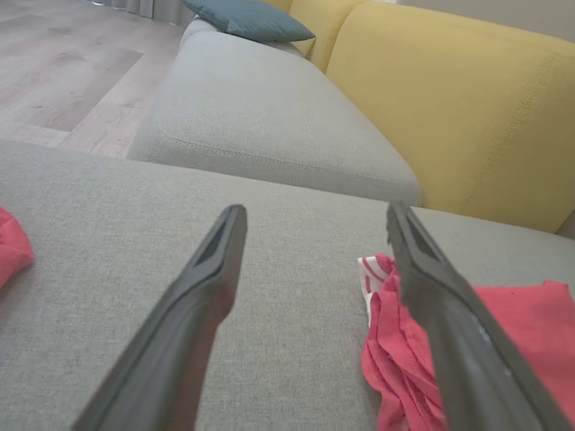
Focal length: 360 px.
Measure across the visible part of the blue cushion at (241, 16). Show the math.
Real size ≈ 65.6 cm
Endpoints: (181, 0), (314, 36)
Apparent size = sqrt((314 - 181)^2 + (36 - 0)^2) = 138 px
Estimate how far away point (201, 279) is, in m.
0.08
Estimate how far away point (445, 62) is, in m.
0.82
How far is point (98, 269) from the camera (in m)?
0.25
